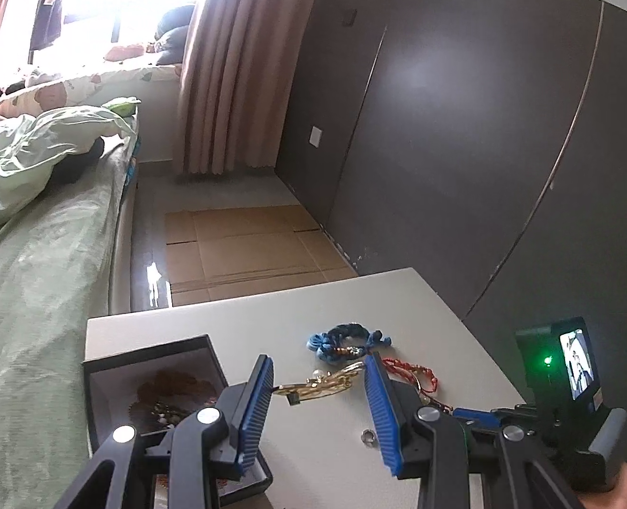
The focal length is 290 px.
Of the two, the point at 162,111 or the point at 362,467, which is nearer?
the point at 362,467

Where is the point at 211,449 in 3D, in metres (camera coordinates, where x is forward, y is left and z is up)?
(0.062, 0.028, -0.051)

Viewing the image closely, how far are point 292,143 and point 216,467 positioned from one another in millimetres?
1652

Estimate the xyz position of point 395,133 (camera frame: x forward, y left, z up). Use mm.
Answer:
(898, -270, 412)

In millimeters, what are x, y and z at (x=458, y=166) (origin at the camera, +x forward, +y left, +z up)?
(704, -391, 248)

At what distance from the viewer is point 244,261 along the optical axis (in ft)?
3.554

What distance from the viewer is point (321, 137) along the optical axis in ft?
4.251

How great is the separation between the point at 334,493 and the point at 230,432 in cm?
17.3

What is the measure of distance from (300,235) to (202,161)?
0.714 meters

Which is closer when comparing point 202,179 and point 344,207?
point 344,207

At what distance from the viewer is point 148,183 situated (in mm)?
1441

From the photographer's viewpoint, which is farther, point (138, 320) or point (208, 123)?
point (208, 123)

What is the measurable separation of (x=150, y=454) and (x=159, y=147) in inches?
68.20

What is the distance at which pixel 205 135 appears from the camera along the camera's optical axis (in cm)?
138.3

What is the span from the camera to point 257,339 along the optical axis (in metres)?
0.283

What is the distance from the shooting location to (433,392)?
0.268 metres

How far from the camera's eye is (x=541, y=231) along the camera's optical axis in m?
0.516

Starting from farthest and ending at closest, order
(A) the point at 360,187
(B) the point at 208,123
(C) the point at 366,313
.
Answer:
(B) the point at 208,123, (A) the point at 360,187, (C) the point at 366,313

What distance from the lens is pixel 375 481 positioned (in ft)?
0.604

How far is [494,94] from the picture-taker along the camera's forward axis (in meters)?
0.563

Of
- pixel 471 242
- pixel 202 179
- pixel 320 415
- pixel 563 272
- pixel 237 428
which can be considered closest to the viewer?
pixel 237 428

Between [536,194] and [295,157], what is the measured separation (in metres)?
1.253

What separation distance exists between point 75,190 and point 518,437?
2.317 ft
